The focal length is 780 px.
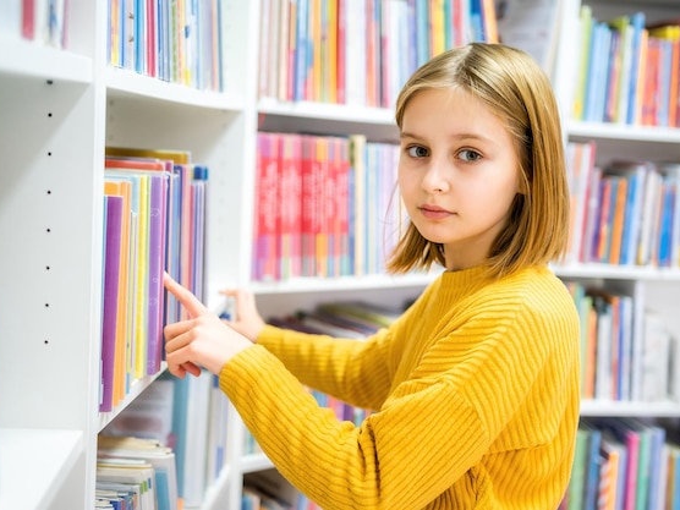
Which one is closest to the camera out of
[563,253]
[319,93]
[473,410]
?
[473,410]

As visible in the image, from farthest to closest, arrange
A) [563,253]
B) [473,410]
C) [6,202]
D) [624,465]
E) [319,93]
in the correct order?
[624,465] > [319,93] > [563,253] > [473,410] > [6,202]

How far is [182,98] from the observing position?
113 cm

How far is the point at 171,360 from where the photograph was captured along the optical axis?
104 cm

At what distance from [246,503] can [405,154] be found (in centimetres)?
93

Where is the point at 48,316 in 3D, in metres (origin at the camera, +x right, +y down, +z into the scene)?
(-0.29, 0.06, 0.78)

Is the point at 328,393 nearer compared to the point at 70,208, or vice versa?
the point at 70,208

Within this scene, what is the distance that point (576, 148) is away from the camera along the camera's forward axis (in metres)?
1.85

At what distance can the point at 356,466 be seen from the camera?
0.94 meters

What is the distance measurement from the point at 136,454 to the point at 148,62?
0.55 metres

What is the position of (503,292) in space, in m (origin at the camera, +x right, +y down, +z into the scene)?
(0.21, 0.05, 1.02)

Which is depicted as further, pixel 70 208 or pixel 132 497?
pixel 132 497

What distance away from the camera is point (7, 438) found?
2.53ft

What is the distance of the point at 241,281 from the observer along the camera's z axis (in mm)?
1497

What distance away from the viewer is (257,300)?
1955 mm

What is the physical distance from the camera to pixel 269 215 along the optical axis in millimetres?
1577

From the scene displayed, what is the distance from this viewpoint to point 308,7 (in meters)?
1.59

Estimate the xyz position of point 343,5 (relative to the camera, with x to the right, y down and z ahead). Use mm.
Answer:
(6, -518, 1626)

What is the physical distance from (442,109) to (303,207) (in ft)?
2.01

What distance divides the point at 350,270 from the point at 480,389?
77cm

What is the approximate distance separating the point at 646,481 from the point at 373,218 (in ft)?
3.20

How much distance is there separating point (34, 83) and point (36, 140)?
0.05m

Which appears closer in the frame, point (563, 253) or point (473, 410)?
point (473, 410)
